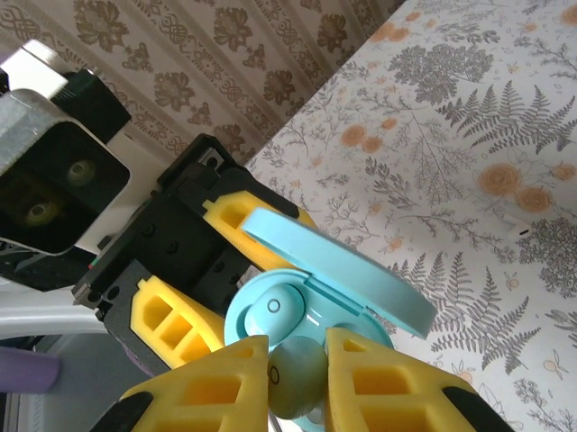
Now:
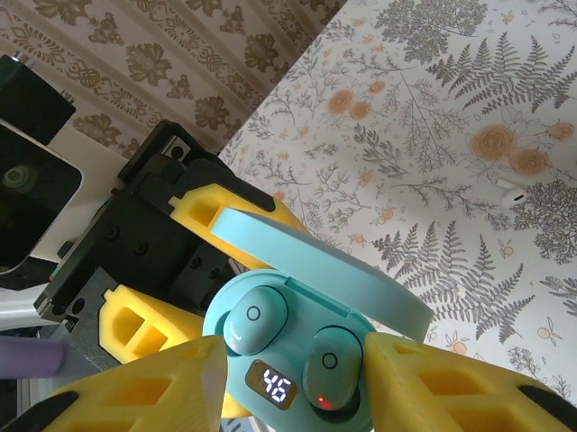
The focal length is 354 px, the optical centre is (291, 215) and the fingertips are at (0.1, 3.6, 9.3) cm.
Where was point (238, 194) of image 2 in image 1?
[266, 202]
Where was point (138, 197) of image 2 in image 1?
[175, 199]
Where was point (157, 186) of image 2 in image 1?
[193, 190]
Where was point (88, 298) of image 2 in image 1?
[123, 286]
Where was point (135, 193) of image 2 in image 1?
[173, 195]
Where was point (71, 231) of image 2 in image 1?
[110, 228]
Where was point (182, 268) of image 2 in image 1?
[206, 271]
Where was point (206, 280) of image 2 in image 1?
[227, 284]
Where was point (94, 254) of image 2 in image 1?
[130, 248]
